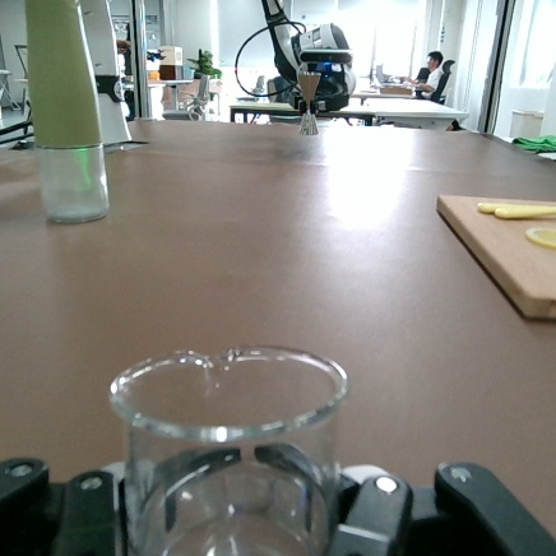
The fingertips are 4.9 centimeters off the table.
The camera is 16.4 centimeters above the table.
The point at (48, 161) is 6.6 centimeters above the table.
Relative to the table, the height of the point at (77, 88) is 14.3 centimeters.
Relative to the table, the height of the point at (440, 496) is 7.1 centimeters.
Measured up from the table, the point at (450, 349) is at 0.0 centimeters.
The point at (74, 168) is 6.0 centimeters above the table.
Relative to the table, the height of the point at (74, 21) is 20.8 centimeters.
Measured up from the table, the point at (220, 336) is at 0.0 centimeters.
